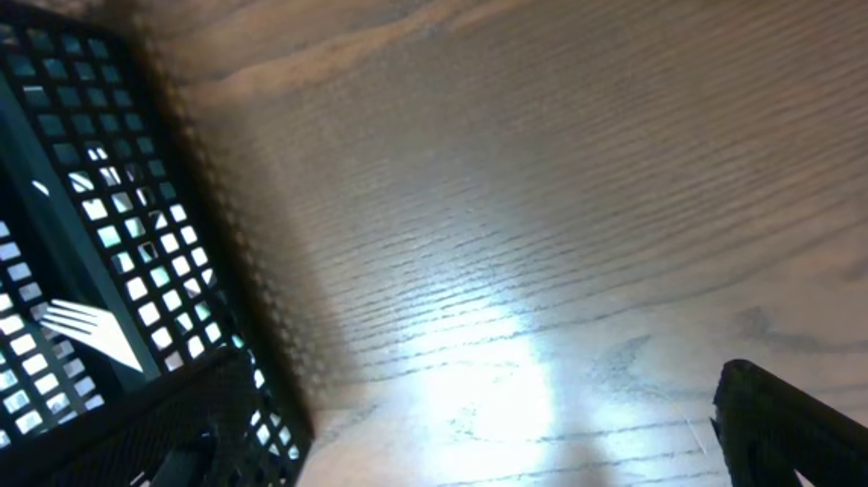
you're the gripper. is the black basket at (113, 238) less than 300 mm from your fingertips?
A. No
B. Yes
B

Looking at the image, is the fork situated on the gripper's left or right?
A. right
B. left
B

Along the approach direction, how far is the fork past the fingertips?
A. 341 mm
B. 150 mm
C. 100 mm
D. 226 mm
B

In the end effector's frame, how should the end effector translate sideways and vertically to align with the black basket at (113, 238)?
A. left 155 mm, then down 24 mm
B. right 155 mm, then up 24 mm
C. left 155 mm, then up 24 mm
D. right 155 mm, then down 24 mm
A

